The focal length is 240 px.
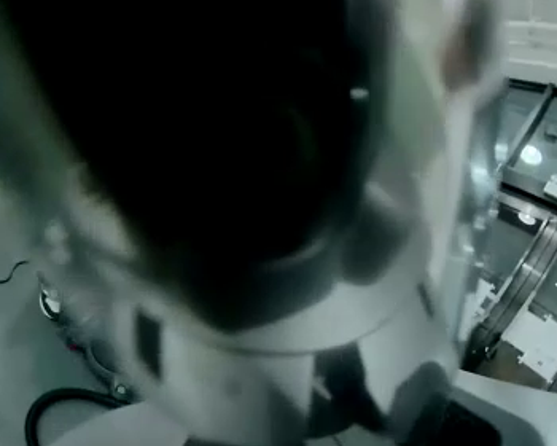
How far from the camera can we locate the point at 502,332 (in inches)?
51.93

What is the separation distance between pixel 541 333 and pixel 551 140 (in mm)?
2362

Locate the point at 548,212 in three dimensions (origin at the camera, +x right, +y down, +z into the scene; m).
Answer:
(2.492, -0.180, 1.358)

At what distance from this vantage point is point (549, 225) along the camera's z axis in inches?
51.48

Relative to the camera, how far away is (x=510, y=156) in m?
1.893

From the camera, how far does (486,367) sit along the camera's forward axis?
4.265ft

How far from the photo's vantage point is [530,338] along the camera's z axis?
1.112 m

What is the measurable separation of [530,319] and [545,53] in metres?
3.657

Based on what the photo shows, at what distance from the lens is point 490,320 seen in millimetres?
1441

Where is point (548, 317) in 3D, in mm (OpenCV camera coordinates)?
(2148, 777, 1062)

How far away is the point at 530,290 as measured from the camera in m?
1.263

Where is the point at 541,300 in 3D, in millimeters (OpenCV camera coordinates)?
(2160, 640, 1161)

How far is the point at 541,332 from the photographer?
1.059 m

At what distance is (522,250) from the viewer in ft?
4.767
